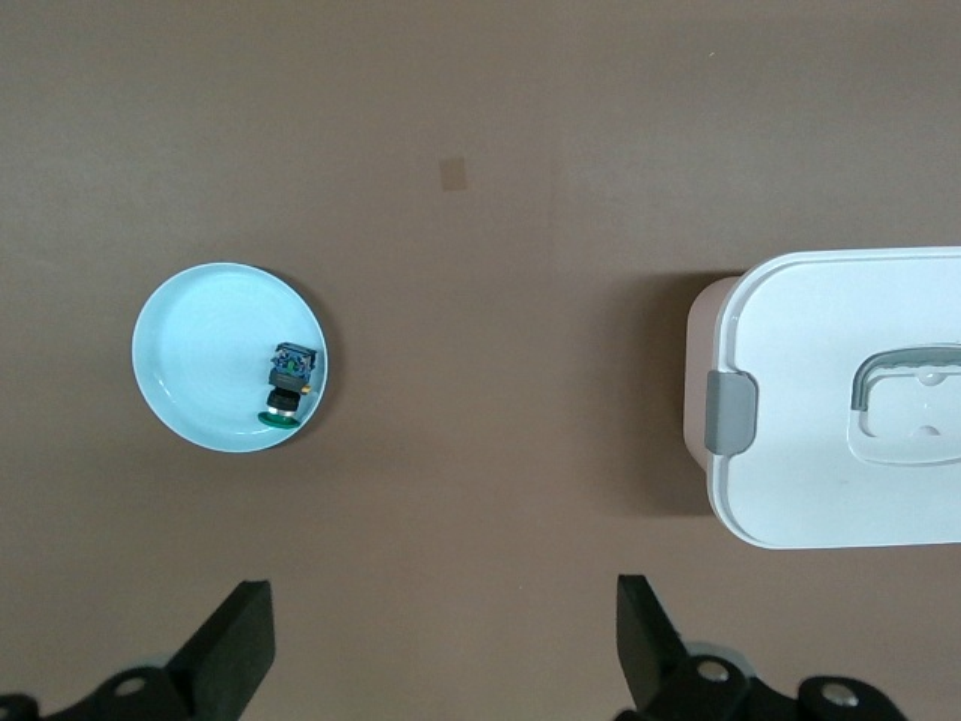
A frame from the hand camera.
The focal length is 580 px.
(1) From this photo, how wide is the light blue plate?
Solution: About 18.4 centimeters
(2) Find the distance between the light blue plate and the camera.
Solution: About 56.5 centimeters
